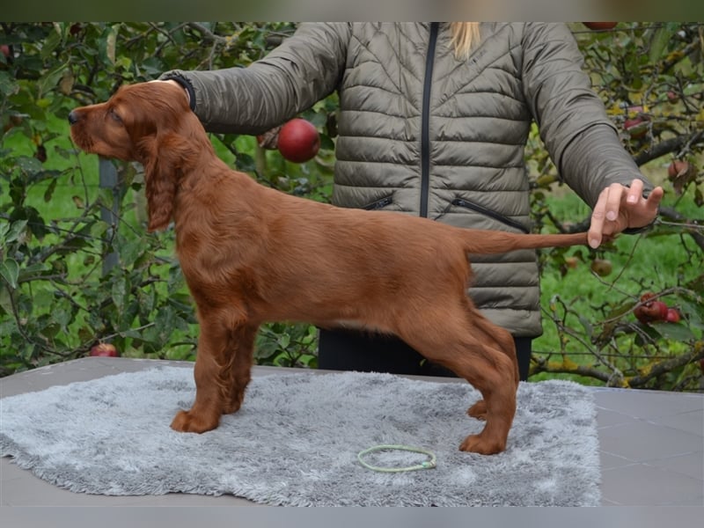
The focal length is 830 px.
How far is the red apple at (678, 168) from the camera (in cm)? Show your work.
Edges: (667, 169), (689, 169)
Actual span ≈ 7.8 cm
Span in the image = 689 − 667 = 22 px
Depth = focal length × actual span / span in the image = 830 × 7.8 / 22 = 294.3 cm
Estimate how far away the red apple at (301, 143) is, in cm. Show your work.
Edges: (298, 118), (298, 163)
Actual span ≈ 12.5 cm
Span in the image = 163 − 118 = 45 px
Depth = focal length × actual span / span in the image = 830 × 12.5 / 45 = 230.6 cm
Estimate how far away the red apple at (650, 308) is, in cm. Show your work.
Edges: (633, 310), (668, 310)
Actual span ≈ 11.9 cm
Span in the image = 668 − 633 = 35 px
Depth = focal length × actual span / span in the image = 830 × 11.9 / 35 = 282.2 cm
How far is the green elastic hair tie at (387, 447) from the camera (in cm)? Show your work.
Edges: (357, 457), (436, 460)
Actual span ≈ 13.1 cm
Span in the image = √((436 − 357)² + (460 − 457)²) = 79 px
Depth = focal length × actual span / span in the image = 830 × 13.1 / 79 = 137.6 cm
